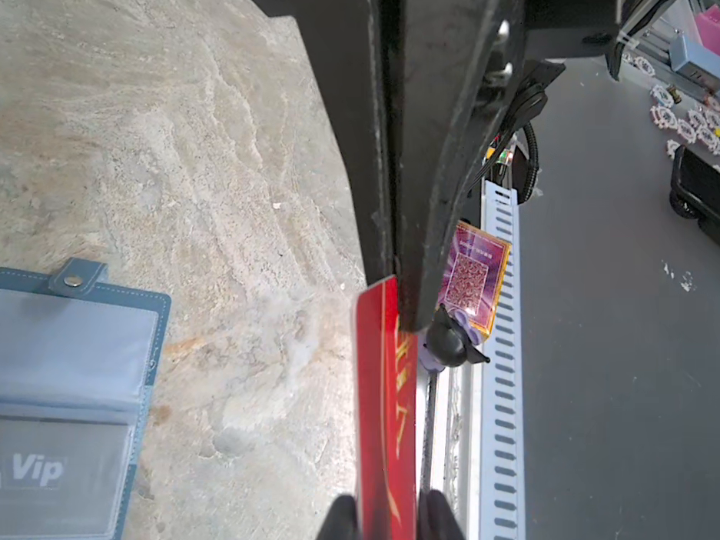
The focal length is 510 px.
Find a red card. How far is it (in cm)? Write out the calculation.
Position in the image: (385, 345)
Opposite edges: (358, 467), (415, 466)
Size in pixels = √((415 - 358)² + (467 - 466)²) = 57 px
Physical size ≈ 1.1 cm
Depth = focal length × physical size / size in pixels = 510 × 1.1 / 57 = 9.8 cm
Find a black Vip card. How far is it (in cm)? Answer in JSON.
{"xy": [26, 477], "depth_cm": 27.7}
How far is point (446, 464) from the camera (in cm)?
38.3
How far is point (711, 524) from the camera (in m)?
0.459
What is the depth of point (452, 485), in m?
0.376
